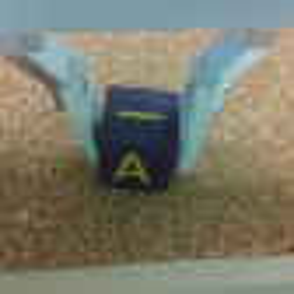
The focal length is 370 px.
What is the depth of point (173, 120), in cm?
16.5
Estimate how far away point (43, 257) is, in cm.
15.6
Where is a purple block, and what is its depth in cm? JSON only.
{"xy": [138, 134], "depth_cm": 16.0}
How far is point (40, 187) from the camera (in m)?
0.175
